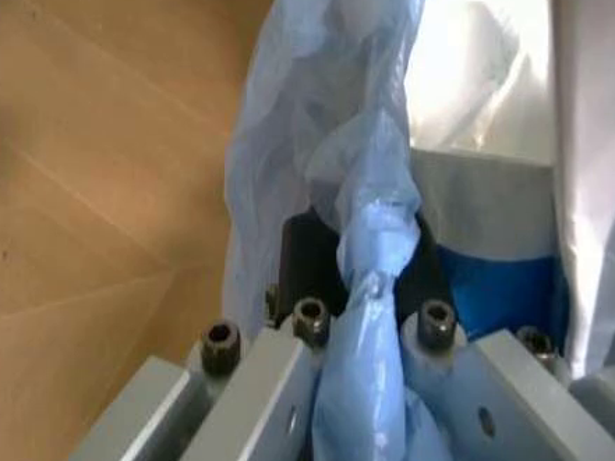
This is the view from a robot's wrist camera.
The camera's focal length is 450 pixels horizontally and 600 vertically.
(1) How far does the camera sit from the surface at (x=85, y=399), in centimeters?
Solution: ~41.6 centimeters
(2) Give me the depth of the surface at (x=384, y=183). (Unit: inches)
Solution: ~4.2 inches
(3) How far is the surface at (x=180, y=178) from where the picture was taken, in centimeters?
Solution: ~51.4 centimeters
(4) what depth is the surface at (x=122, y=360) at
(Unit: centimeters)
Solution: ~43.3 centimeters
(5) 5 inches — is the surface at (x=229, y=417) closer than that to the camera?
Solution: yes
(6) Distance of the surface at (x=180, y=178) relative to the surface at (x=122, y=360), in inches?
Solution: ~6.4 inches
